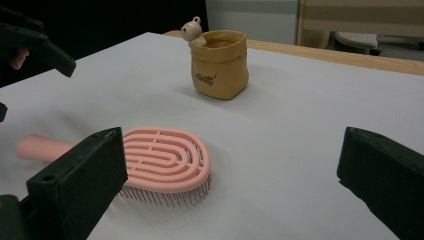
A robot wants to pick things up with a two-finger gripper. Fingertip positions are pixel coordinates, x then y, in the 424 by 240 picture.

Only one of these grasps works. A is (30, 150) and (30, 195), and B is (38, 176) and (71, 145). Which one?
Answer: B

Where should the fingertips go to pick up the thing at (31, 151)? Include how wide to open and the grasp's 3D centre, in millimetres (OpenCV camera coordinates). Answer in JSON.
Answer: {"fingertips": [[31, 185], [76, 138]], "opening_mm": 71, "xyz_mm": [-179, 46, 249]}

